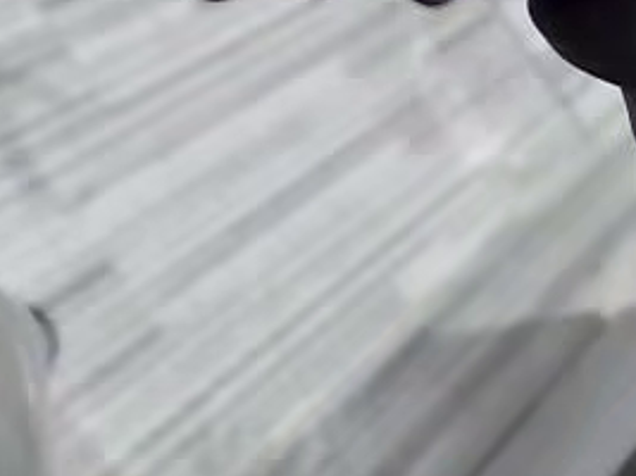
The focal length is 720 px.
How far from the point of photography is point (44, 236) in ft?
1.930

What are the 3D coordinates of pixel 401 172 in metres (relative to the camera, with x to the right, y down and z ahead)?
(0.087, -0.069, 0.747)

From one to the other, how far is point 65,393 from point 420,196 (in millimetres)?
389

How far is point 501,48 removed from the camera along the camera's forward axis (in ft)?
2.754

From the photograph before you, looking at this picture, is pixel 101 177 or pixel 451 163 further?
pixel 451 163

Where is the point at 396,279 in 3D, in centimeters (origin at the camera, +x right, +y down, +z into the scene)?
(7.7, 3.9, 72.1)

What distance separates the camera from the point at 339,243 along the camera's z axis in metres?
0.703

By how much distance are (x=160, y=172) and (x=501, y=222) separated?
37.2 cm

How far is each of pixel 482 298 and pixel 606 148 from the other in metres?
0.273

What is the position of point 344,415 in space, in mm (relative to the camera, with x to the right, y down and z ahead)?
(23, 156, 673)

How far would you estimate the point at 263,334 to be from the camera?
2.146ft

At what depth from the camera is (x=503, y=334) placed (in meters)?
0.761

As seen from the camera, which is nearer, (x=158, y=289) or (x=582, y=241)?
(x=158, y=289)

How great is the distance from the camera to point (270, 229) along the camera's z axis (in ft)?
2.214

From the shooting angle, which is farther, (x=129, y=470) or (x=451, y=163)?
(x=451, y=163)

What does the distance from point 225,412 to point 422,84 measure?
402 millimetres

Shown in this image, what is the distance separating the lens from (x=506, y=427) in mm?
741

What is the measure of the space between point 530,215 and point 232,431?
0.401 meters

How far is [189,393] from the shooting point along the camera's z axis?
0.617 m

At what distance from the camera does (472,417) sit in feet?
2.386

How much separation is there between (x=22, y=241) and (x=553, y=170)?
57.7 centimetres
